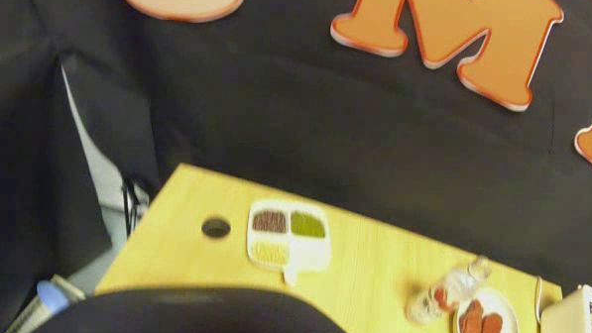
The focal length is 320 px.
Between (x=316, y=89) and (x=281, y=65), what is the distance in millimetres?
77

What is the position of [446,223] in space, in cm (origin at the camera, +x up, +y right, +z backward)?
(-11.5, 32.4, -60.7)

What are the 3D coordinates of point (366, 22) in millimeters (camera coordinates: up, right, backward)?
(252, 122, -436)

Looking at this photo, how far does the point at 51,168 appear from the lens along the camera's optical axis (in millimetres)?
731

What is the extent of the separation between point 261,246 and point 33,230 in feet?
2.439

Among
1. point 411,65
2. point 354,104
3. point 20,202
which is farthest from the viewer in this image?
point 20,202

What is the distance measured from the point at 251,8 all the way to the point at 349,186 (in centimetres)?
42.5

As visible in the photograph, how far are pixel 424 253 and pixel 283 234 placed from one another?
314 millimetres

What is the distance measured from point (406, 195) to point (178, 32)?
1.849 ft

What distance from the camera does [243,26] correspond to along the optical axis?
500 mm

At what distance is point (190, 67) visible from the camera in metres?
0.591

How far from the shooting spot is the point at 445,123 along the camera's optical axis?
1.633 ft

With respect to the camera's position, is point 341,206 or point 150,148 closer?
point 341,206

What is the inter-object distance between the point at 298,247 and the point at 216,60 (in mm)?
421

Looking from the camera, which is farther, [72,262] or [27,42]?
[72,262]

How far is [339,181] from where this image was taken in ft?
2.145

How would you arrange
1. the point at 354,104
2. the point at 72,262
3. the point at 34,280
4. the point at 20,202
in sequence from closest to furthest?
the point at 354,104
the point at 20,202
the point at 34,280
the point at 72,262

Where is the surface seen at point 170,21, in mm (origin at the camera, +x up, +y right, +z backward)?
(332, -213, -523)

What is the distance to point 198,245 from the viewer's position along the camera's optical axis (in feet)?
1.751

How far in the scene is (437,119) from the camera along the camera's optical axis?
1.641 feet

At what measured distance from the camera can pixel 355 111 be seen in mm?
547

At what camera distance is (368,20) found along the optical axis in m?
0.432

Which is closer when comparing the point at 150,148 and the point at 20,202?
the point at 20,202
